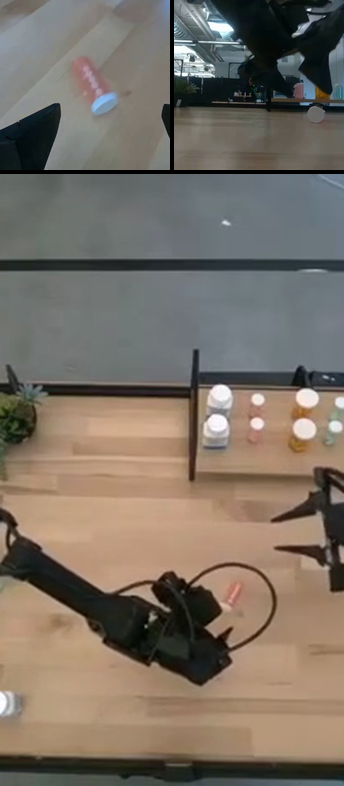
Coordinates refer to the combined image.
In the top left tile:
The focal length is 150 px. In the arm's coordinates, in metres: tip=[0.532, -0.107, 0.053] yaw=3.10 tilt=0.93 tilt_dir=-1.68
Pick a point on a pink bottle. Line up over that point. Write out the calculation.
Pink bottle: at (93, 86)
Spot straight below the gripper: (103, 132)
Error right in the image: about -0.010 m
Error up in the image: about 0.050 m
Image right, in the arm's axes = (cos(yaw), sin(yaw)) = (cos(3.10), sin(3.10)) = (-0.999, 0.042)
Image up, in the arm's axes = (-sin(yaw), cos(yaw)) = (-0.042, -0.999)
Move = error right * image right + error up * image up = -0.010 * (-0.999, 0.042) + 0.050 * (-0.042, -0.999) = (0.008, -0.050) m
New position = tip + move = (0.532, -0.107) + (0.008, -0.050) = (0.540, -0.157) m
Length of the move = sqrt(0.008^2 + (-0.050)^2) = 0.051 m
Lined up to begin with (within 0.02 m)? 0.051 >= 0.02, so no
